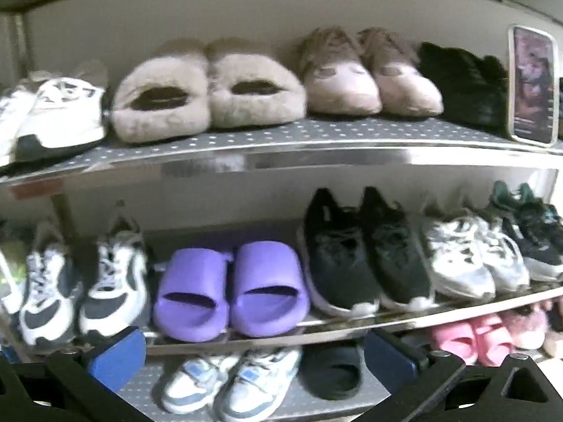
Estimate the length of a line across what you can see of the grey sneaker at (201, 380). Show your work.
True size ≈ 8.6 cm
Endpoints: (181, 366), (218, 392)
Size in the image = sqrt((218 - 181)^2 + (392 - 366)^2) = 45 px
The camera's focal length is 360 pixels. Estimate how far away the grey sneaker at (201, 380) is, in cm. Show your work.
Depth = focal length * true size / size in the image = 360 * 8.6 / 45 = 68.8 cm
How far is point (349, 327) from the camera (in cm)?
47.4
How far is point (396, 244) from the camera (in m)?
0.512
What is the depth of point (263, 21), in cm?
50.1
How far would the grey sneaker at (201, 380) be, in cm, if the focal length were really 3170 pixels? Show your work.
Depth = focal length * true size / size in the image = 3170 * 8.6 / 45 = 605.8 cm
